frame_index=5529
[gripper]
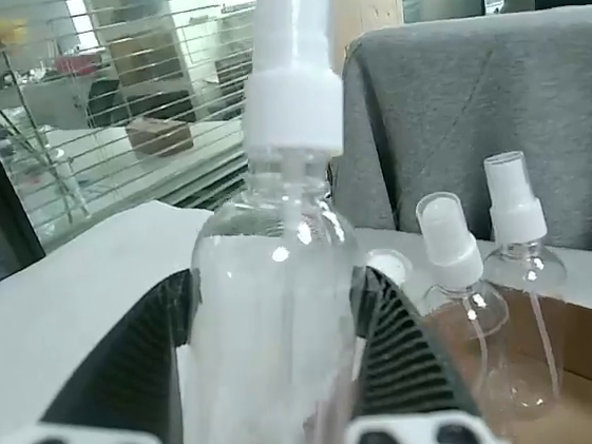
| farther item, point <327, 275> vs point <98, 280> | point <98, 280> |
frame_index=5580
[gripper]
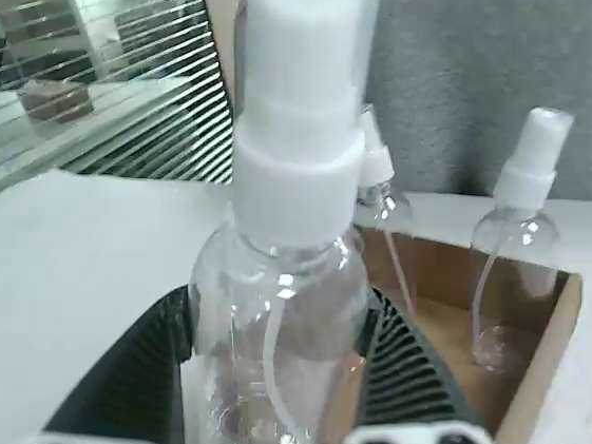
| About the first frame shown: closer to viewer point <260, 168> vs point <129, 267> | point <260, 168> |
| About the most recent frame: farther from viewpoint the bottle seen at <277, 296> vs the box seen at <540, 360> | the box |
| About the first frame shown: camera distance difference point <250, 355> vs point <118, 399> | 30 mm |
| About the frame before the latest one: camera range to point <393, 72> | 433 mm |
